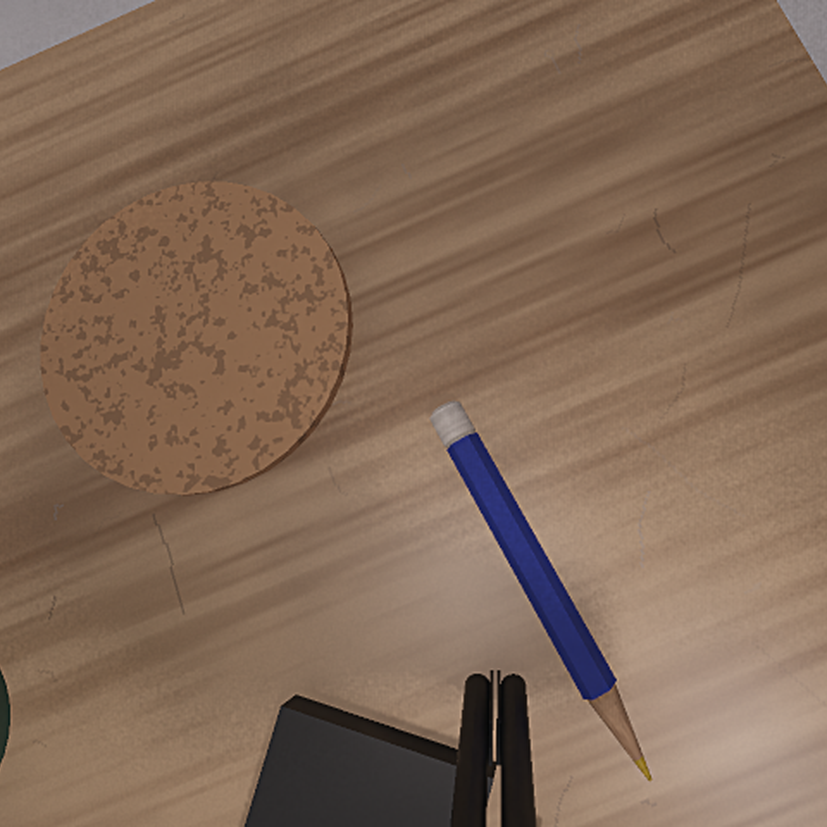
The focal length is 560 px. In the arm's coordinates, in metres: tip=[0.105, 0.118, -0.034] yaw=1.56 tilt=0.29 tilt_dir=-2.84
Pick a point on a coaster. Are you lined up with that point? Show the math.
Coaster: at (195, 338)
Where the gripper would land: (497, 683)
Offset right in the image ≈ -0.090 m
Offset up in the image ≈ 0.094 m
Image right, in the arm's axes = (cos(yaw), sin(yaw)) = (cos(1.56), sin(1.56)) = (0.011, 1.000)
Image up, in the arm's axes = (-sin(yaw), cos(yaw)) = (-1.000, 0.011)
Move = offset right × image right + offset up × image up = -0.090 × (0.011, 1.000) + 0.094 × (-1.000, 0.011) = (-0.095, -0.089) m
Target = tip + move = (0.105, 0.118) + (-0.095, -0.089) = (0.010, 0.029) m
Distance to move = √((-0.095)² + (-0.089)²) = 0.130 m
Lined up (within 0.02 m)? 0.130 ≥ 0.02, so no
